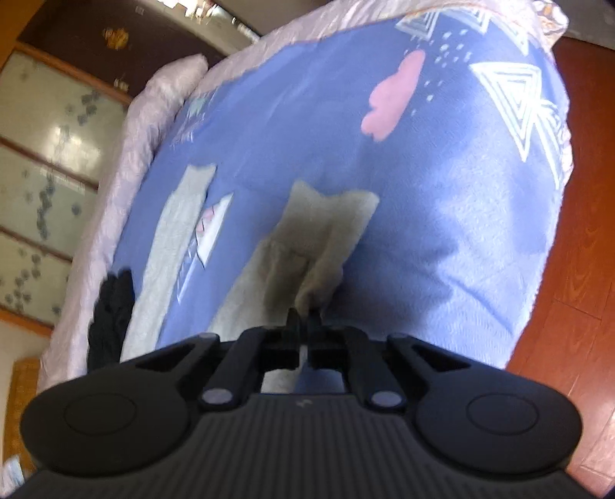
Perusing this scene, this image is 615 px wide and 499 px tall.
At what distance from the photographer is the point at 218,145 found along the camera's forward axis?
43.5 centimetres

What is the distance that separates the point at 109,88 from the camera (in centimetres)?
156.9

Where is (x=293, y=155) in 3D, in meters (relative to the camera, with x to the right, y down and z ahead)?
(-0.008, -0.088, 0.271)

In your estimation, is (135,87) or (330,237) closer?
(330,237)

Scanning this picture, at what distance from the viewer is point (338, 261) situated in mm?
160

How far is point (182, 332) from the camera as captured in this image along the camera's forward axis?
12.40 inches

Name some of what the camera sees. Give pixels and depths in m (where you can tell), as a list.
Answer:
- pants [319,237]
- black garment [112,319]: 0.475 m

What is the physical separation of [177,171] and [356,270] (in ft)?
1.73

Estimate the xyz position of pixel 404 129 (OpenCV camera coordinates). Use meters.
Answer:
(0.073, -0.083, 0.185)

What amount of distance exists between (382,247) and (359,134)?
104 mm

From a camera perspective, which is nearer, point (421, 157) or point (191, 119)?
point (421, 157)

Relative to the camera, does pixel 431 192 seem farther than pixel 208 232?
No

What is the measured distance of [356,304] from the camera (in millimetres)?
161

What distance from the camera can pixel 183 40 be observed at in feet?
6.43

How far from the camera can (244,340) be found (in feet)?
0.28

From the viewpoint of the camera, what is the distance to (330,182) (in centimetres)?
22.0

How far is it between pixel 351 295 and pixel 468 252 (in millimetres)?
71

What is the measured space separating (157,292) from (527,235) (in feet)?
1.55
